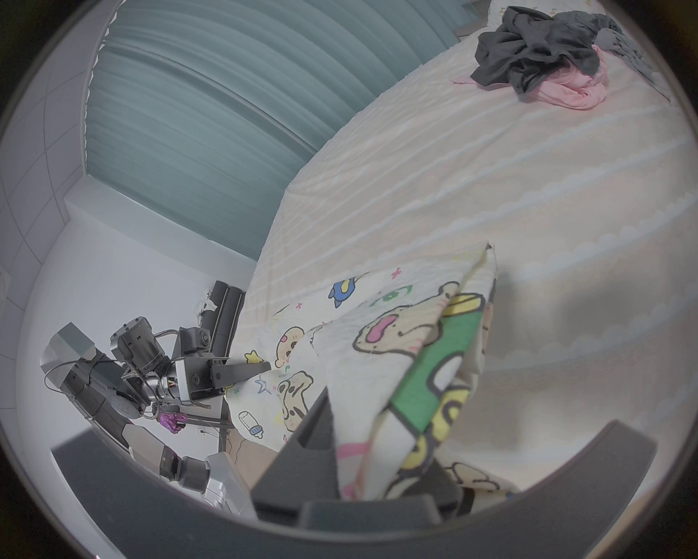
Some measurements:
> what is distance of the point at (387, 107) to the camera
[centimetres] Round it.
57 cm
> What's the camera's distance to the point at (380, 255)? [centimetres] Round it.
29 cm
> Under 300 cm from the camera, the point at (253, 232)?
yes
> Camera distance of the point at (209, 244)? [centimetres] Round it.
196 cm
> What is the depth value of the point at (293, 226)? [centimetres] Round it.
72 cm
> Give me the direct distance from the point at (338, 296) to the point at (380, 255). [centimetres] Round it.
14 cm
